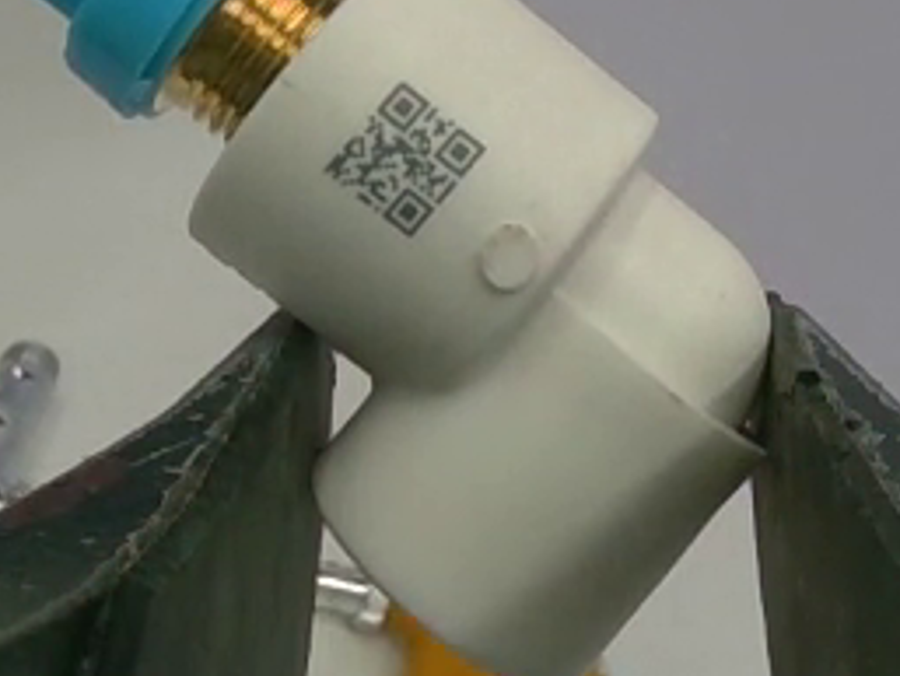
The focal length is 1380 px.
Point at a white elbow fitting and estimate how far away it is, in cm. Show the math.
Pixel: (432, 190)
Endpoints: (245, 119), (710, 514)
Size in pixels = √((710 - 245)² + (514 - 119)²) = 610 px
True size ≈ 5.6 cm
Depth = focal length · true size / size in pixels = 1380 · 5.6 / 610 = 12.7 cm
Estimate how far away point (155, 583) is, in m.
0.080
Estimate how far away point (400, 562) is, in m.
0.124
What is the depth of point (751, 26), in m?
0.686
